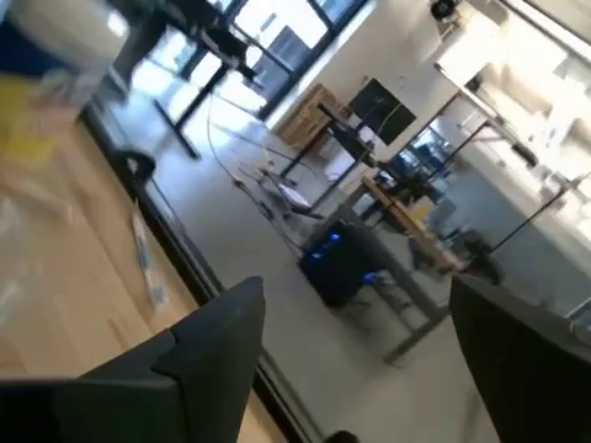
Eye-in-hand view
### Can you tell how far the spot at column 491, row 59 is from the camera? [m]
4.55 meters

### Find the distance between the spot at column 172, row 128 and the spot at column 491, row 59. [m]
3.73 meters

### Has the spot at column 552, row 201 got more than 1 meter of space between it and the camera?
yes

### Is the spot at column 171, row 311 farther from the camera than the spot at column 241, row 133?
no

### In this photo, does the spot at column 479, row 101 lie less than 7 meters from the point the shot was taken from?
yes

